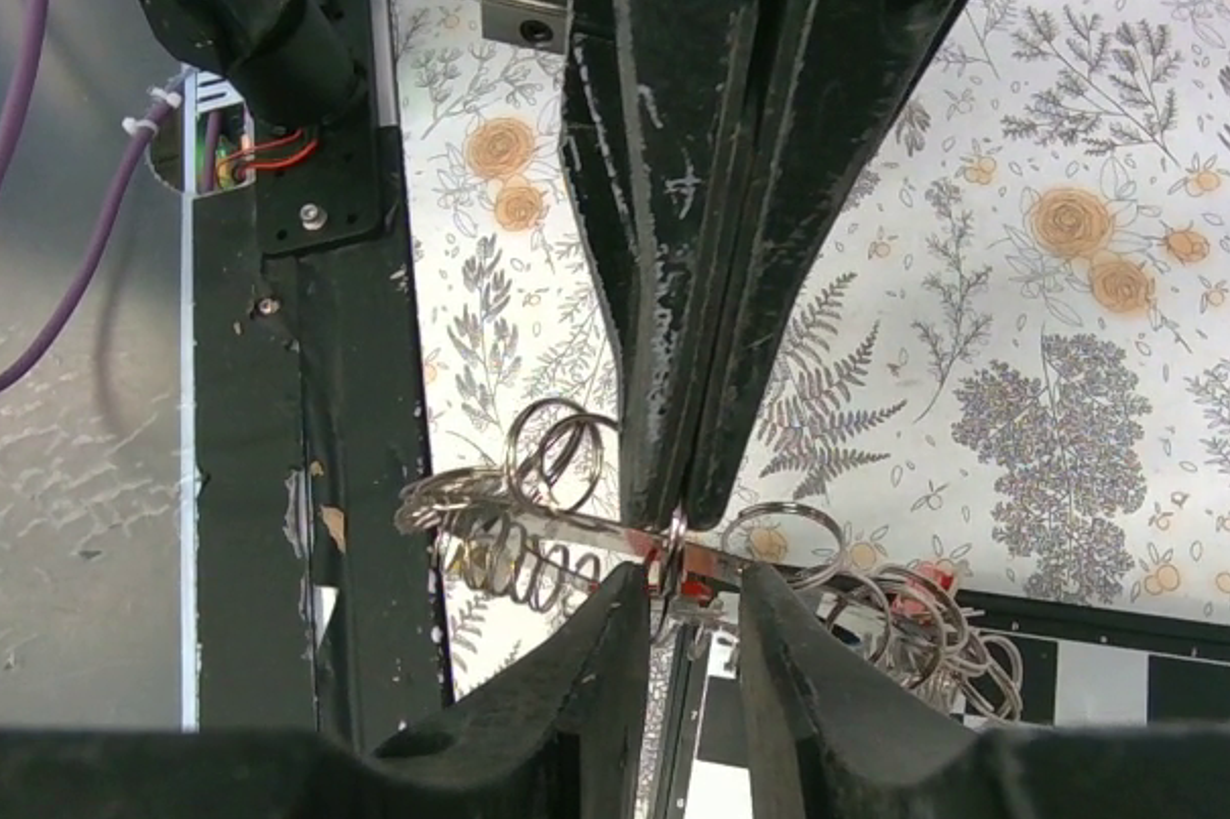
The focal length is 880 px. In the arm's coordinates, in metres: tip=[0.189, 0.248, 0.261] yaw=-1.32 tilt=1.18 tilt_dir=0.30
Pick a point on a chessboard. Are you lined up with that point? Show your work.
Chessboard: pixel (1123, 667)
Going straight down, the gripper lands at: (762, 686)
Offset right in the image ~ 0.149 m
Offset up in the image ~ 0.005 m
Image right, in the arm's axes = (cos(yaw), sin(yaw)) = (cos(-1.32), sin(-1.32)) = (0.248, -0.969)
Image up, in the arm's axes = (-sin(yaw), cos(yaw)) = (0.969, 0.248)
Move = offset right * image right + offset up * image up = 0.149 * (0.248, -0.969) + 0.005 * (0.969, 0.248) = (0.042, -0.143) m
New position = tip + move = (0.189, 0.248) + (0.042, -0.143) = (0.231, 0.105) m
Length of the move = sqrt(0.042**2 + (-0.143)**2) = 0.149 m
Lined up (within 0.02 m)? 0.149 >= 0.02, so no
